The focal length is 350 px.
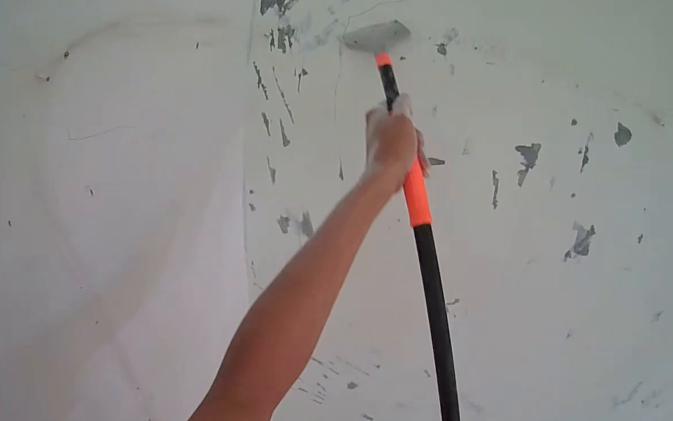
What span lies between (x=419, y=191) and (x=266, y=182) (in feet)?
1.179

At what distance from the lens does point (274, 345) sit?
12.49 inches

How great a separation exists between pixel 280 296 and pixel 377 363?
22.44 inches

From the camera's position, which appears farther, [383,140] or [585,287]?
[585,287]

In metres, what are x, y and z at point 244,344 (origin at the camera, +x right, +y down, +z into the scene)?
(-0.091, 0.127, 0.315)

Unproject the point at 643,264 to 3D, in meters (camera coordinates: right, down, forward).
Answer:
(0.549, 0.077, 0.443)

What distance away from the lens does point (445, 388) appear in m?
0.337

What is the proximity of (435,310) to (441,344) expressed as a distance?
0.039 meters

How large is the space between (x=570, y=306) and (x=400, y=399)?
0.511m

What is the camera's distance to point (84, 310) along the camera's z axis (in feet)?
1.223

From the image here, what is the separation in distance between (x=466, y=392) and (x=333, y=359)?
13.79 inches

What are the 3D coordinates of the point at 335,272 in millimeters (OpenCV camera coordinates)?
(-1, 62, 349)

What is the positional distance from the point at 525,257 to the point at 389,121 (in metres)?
0.346

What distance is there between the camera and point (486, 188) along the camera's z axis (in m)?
0.520

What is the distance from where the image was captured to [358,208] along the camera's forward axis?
0.361 metres

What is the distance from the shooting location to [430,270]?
0.381 m

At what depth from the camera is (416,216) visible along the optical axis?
15.63 inches

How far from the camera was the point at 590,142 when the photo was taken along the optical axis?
1.379ft

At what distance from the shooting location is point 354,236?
14.24 inches
